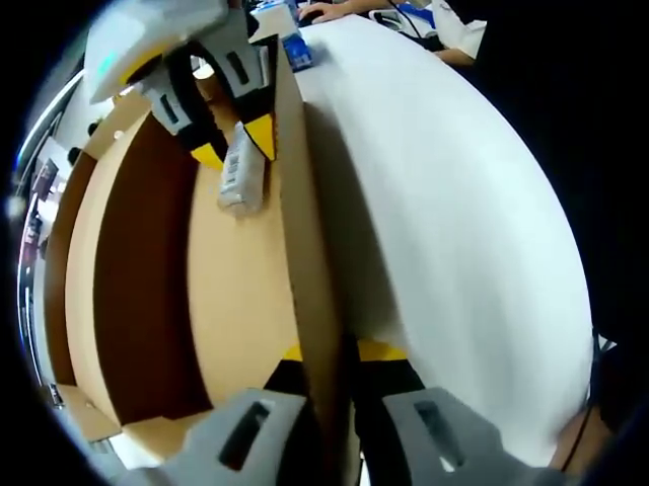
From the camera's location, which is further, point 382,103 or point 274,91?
point 382,103

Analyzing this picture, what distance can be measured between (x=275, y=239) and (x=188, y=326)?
12.0cm

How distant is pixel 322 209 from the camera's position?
0.511 ft

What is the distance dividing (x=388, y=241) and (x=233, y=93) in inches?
5.75

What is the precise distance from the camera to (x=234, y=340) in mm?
139

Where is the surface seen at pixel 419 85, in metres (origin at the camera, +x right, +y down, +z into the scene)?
(0.093, -0.188, 0.186)

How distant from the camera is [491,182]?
14.1 centimetres

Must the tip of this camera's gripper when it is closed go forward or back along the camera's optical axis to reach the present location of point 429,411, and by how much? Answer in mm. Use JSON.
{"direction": "back", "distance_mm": 74}

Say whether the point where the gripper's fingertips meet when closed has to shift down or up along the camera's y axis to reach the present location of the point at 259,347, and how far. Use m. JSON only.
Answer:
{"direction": "down", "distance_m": 0.024}

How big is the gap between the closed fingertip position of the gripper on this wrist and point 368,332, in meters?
0.022

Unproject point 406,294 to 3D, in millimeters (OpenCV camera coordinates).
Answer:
(43, 31, 130)

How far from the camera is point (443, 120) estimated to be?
6.51 inches

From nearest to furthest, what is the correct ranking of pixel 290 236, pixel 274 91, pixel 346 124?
pixel 290 236 → pixel 274 91 → pixel 346 124

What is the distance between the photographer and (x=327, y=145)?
174 millimetres

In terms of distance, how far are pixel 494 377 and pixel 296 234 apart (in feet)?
0.534

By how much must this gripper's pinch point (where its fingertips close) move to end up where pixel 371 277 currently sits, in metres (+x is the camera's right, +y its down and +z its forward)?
(0.023, -0.029, 0.012)

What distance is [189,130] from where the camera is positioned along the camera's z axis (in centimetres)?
11.5

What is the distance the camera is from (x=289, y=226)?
0.266 ft

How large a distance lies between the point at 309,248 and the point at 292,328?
0.068 metres

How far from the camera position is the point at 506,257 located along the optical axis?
0.123 m

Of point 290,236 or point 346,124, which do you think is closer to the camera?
point 290,236

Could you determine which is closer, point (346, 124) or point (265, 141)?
point (265, 141)

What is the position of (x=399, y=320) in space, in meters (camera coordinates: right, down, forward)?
(0.038, 0.047, 0.126)

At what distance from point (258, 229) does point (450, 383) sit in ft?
0.601

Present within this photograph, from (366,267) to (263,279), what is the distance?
75 mm

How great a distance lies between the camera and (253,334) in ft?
0.453

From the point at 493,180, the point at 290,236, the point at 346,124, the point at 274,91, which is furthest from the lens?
the point at 346,124
